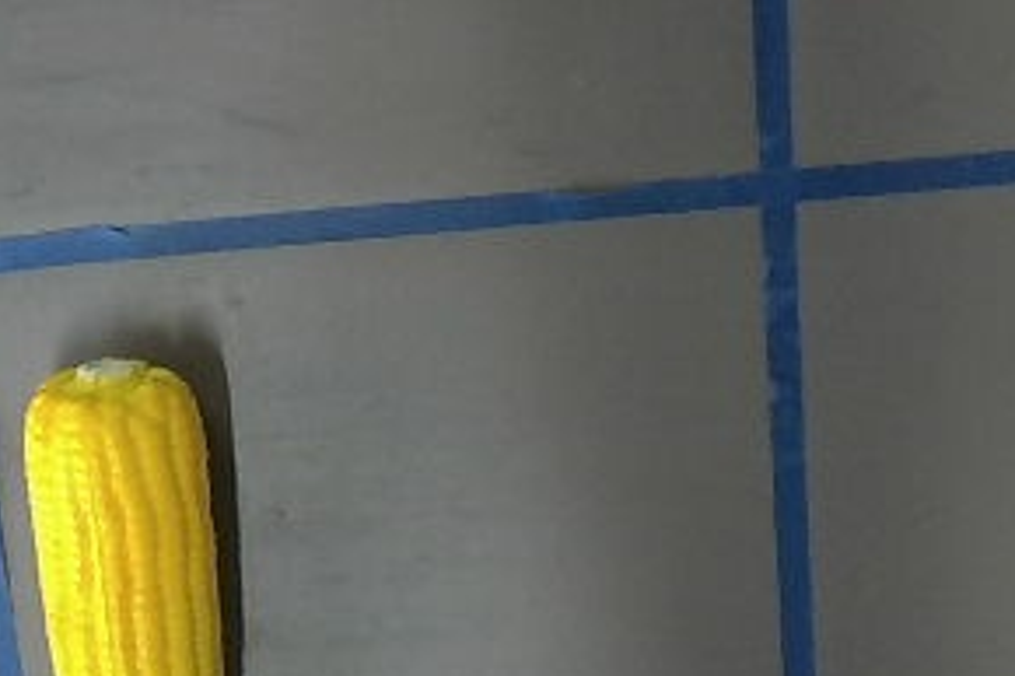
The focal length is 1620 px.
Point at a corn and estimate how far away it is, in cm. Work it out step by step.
Pixel: (110, 432)
Endpoints: (55, 665), (219, 650)
Apparent size = sqrt((219 - 55)**2 + (665 - 650)**2) = 165 px
Real size ~ 4.6 cm
Distance = focal length * real size / apparent size = 1620 * 4.6 / 165 = 45.2 cm
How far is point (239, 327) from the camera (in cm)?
47.4
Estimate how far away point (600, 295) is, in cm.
46.8
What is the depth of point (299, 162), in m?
0.464
